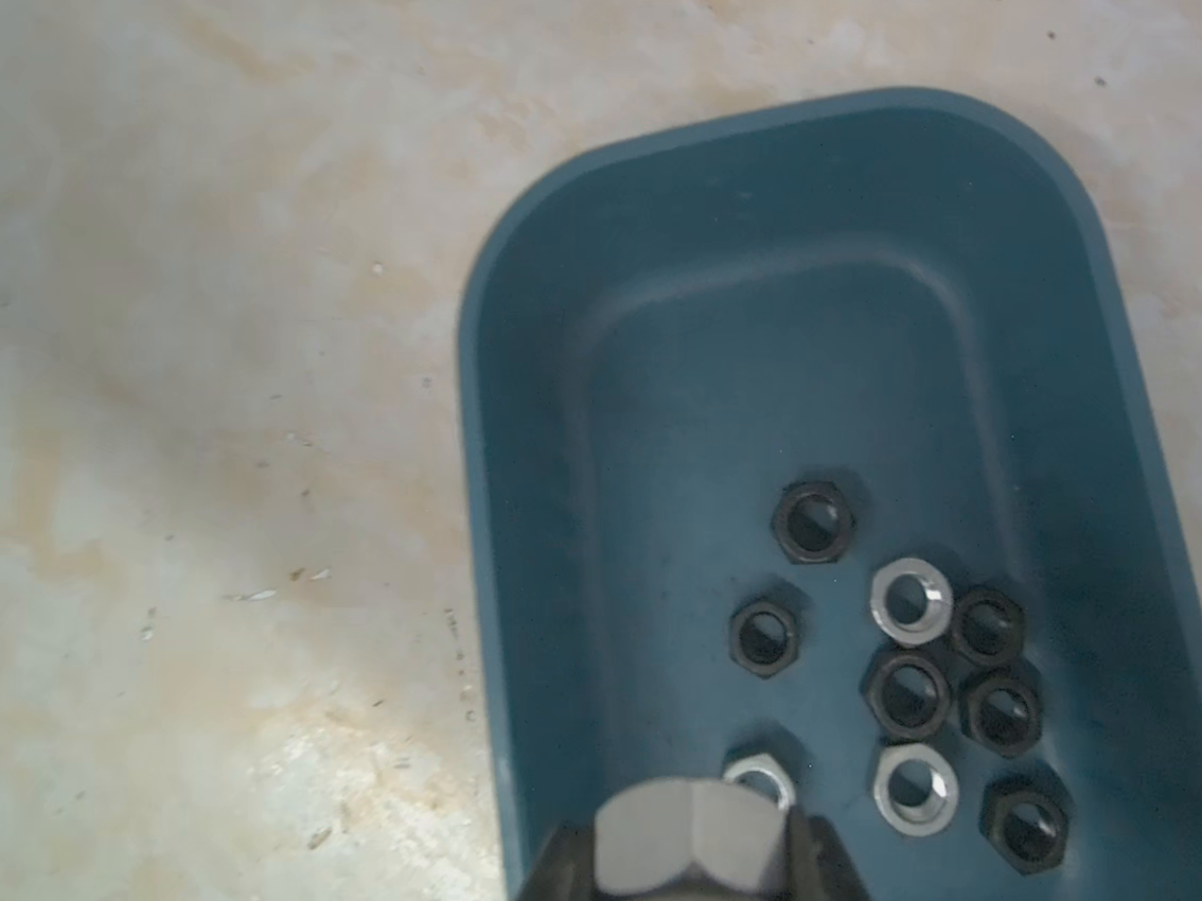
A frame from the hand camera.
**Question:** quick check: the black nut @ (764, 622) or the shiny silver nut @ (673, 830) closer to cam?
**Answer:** The shiny silver nut

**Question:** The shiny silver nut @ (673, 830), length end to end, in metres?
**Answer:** Around 0.022 metres

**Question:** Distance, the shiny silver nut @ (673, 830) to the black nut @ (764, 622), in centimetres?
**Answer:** Around 15.1 centimetres

